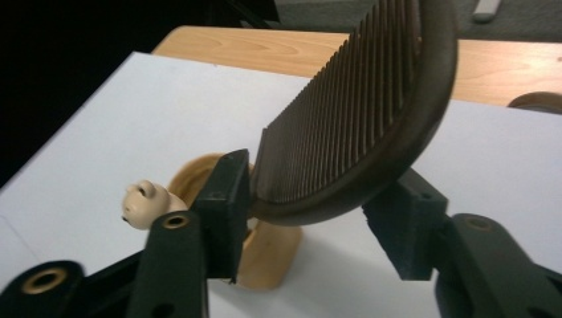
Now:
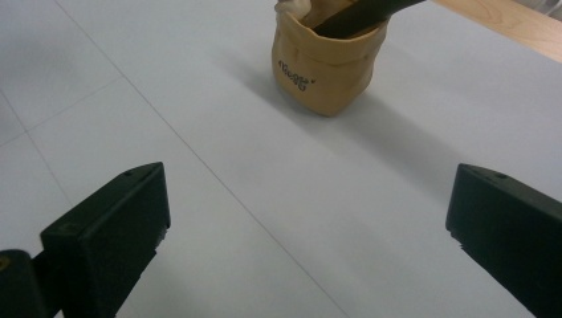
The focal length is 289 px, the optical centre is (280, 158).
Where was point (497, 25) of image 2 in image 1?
hidden
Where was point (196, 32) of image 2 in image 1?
hidden
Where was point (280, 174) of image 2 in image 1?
out of view
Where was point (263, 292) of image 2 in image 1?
out of view
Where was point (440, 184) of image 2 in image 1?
out of view
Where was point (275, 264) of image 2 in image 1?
out of view
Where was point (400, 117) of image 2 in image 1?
[353, 258]
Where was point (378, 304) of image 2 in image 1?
out of view
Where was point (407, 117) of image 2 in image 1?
[360, 255]
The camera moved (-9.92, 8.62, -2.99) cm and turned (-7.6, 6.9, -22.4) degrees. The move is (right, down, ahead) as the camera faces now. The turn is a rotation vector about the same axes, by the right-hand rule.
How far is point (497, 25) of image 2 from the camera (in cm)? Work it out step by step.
Same point in image 1: hidden, so can't triangulate
Estimated depth ≈ 32.1 cm
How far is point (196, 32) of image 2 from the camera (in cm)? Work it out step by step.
Same point in image 1: hidden, so can't triangulate
Estimated depth ≈ 29.9 cm
